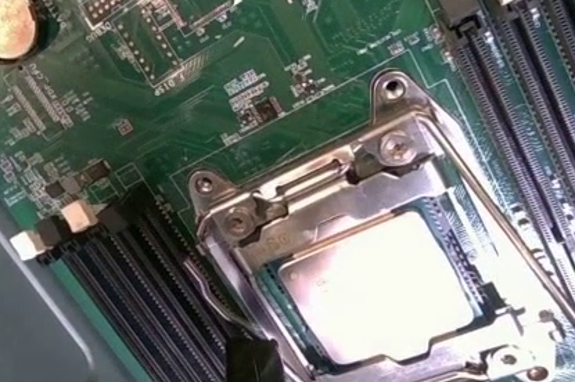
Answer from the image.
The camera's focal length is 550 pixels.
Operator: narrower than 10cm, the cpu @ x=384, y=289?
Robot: Yes
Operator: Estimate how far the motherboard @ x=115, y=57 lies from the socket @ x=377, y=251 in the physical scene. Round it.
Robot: Approximately 9cm
